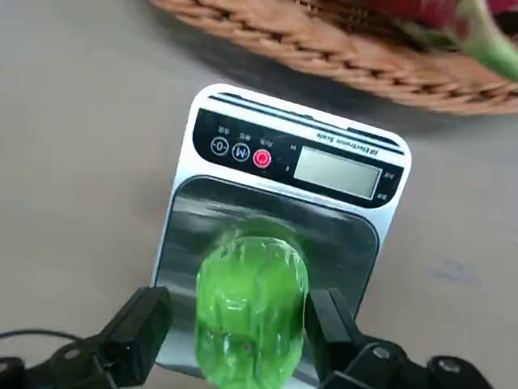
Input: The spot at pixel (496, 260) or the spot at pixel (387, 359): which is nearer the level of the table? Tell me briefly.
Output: The spot at pixel (496, 260) is lower.
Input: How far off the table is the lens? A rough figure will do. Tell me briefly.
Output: It's 0.23 m up.
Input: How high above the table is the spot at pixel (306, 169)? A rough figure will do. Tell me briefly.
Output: Its height is 0.02 m.
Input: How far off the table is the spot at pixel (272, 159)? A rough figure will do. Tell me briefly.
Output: It's 0.02 m up.
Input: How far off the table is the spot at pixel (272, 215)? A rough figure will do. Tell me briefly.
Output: Its height is 0.02 m.
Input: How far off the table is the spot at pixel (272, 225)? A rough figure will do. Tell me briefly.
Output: Its height is 0.02 m.
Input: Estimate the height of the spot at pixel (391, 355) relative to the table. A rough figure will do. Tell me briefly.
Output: It's 0.14 m up.
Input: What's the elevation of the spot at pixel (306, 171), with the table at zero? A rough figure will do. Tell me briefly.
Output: Its height is 0.02 m.
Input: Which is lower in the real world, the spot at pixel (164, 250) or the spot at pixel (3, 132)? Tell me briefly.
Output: It's the spot at pixel (3, 132).
